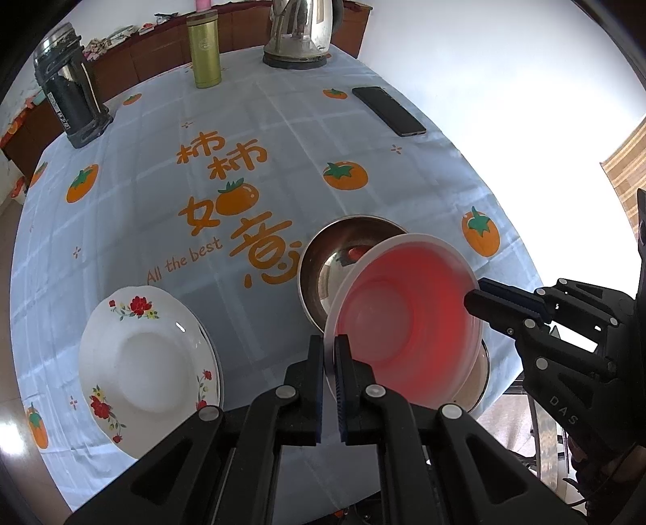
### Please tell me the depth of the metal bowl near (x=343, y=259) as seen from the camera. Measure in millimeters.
About 237 millimeters.

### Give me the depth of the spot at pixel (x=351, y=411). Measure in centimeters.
7.3 centimeters, roughly.

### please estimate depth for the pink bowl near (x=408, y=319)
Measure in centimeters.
I'd estimate 18.0 centimeters.

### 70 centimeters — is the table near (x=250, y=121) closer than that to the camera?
Yes.

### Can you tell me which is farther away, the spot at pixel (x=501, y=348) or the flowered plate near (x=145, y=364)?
The farther one is the spot at pixel (x=501, y=348).

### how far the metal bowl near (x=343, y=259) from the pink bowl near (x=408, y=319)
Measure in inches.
My estimate is 3.5 inches.

